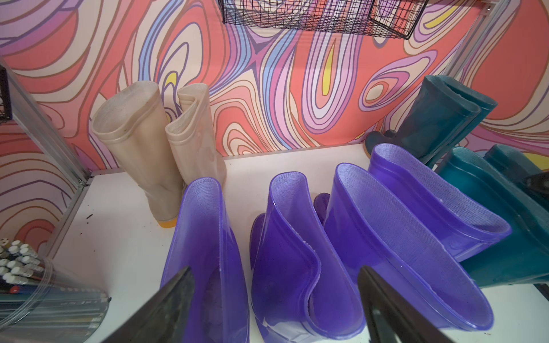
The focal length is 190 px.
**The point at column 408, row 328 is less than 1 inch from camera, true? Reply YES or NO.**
NO

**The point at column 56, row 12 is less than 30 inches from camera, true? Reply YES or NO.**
YES

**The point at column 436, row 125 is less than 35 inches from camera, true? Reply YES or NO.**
YES

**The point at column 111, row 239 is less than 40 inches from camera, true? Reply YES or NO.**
YES

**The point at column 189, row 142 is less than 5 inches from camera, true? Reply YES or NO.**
NO

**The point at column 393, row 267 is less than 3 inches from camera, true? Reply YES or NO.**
NO

